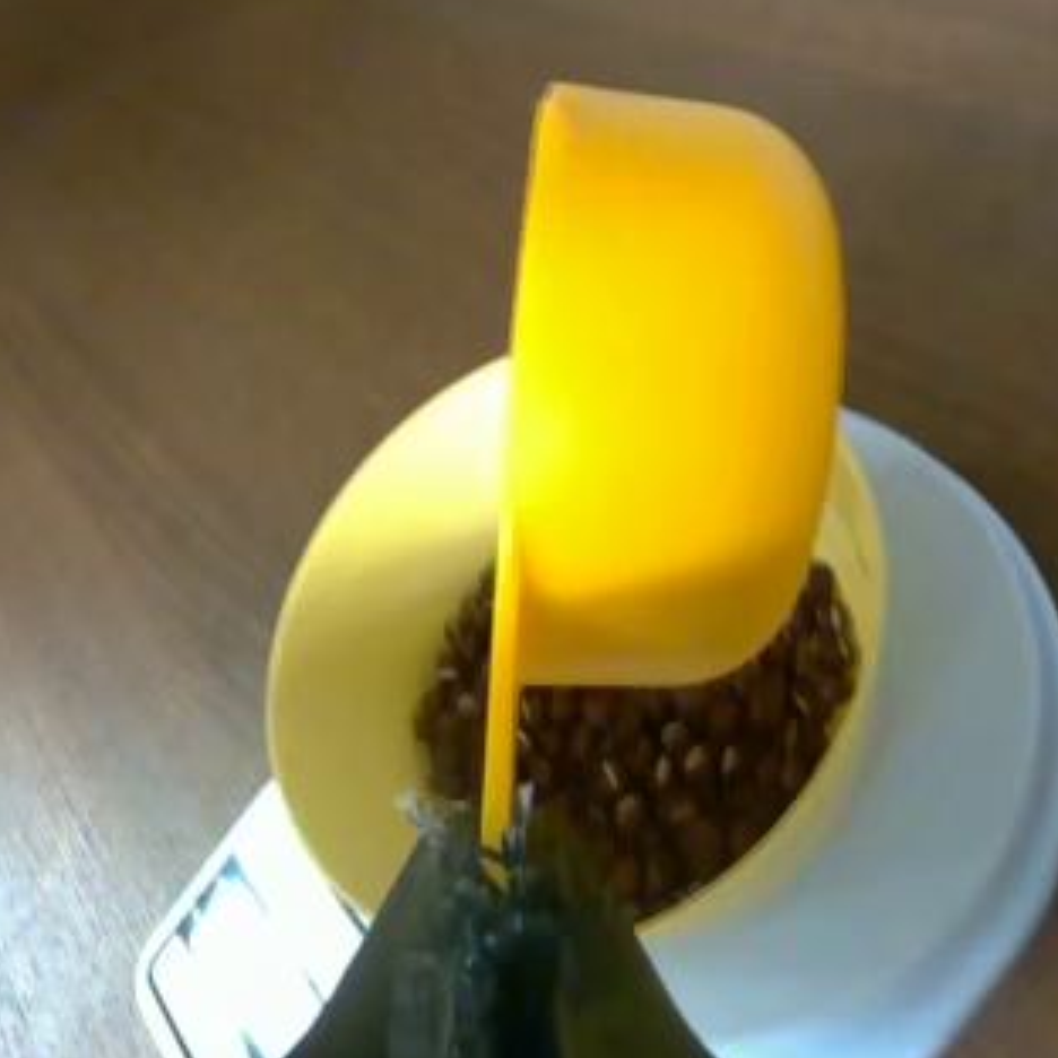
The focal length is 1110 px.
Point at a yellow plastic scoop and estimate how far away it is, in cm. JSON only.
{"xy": [679, 256], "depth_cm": 11.3}
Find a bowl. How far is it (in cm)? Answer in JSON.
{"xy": [401, 547], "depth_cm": 24.0}
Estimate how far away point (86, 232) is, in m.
0.537
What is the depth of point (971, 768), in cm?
19.4
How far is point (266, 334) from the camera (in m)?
0.424
